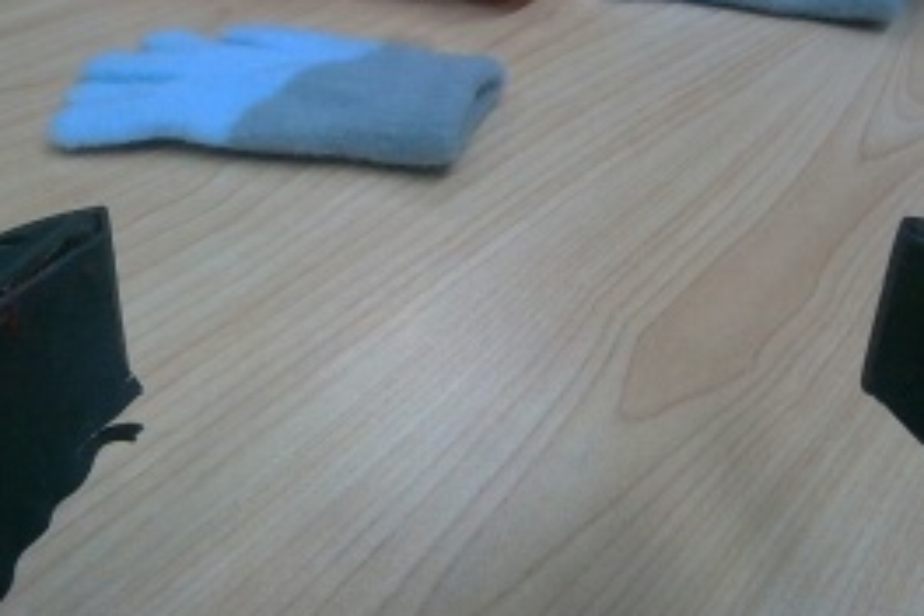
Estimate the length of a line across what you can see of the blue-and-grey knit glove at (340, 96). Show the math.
Real span ≈ 13.4 cm
Edge pixels: (77, 82), (490, 105)
Apparent span = √((490 − 77)² + (105 − 82)²) = 414 px
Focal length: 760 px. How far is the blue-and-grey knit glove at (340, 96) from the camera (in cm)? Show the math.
Depth = focal length × real span ÷ apparent span = 760 × 13.4 ÷ 414 = 24.6 cm
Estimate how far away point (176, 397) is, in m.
0.157
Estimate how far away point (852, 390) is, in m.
0.158
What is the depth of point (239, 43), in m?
0.265
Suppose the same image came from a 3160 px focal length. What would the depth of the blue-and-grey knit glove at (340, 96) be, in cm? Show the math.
Depth = focal length × real span ÷ apparent span = 3160 × 13.4 ÷ 414 = 102.3 cm
